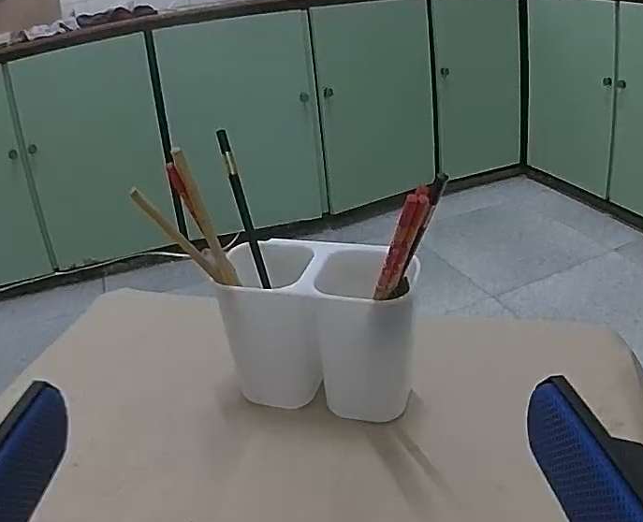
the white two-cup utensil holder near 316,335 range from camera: 0.420 m
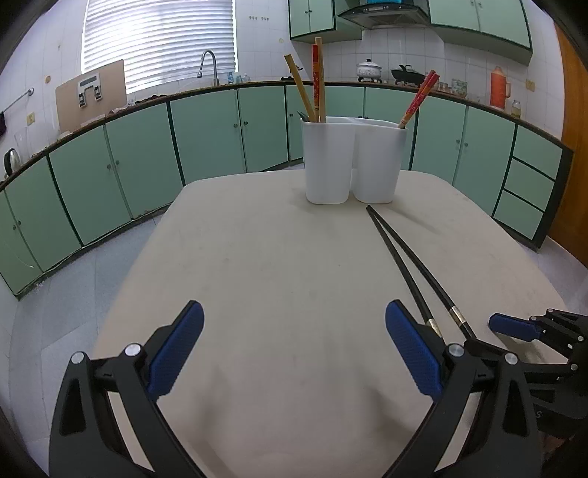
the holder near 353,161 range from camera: 0.298 m
